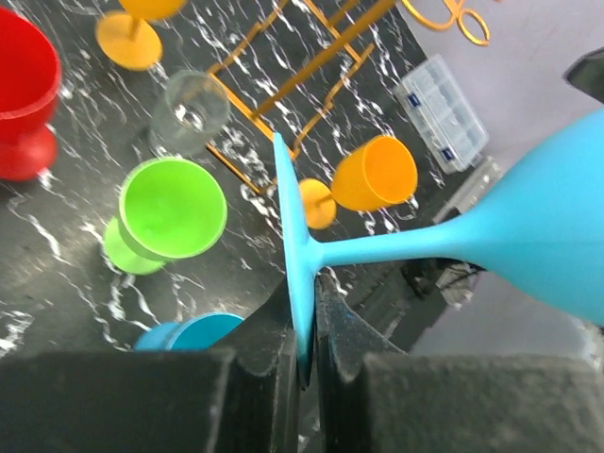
How far from the camera would you say the spot at (113,126) is? Use centimetres. No need to be exact.
48

What's the spatial distance between the spot at (113,126) and the spot at (180,229)? Use centimetres. No need to be exact.
19

If I'm looking through this camera, how far away is the spot at (299,106)? Use centimetres. No need to be exact.
63

Is the spot at (479,365) or is the spot at (72,68) the farther one from the camera?
spot at (72,68)

What's the depth to the spot at (559,260)? Use centimetres. No need to be exact.
11

The spot at (299,106) to the spot at (72,68), how far? Use centimetres. No need to be exact.
31

Which is nearer to the camera, would you say: the spot at (156,285) or the spot at (180,229)?
spot at (180,229)

Please estimate how far the spot at (559,260) lies from the spot at (479,365). Use centimetres. No need to be exact.
9

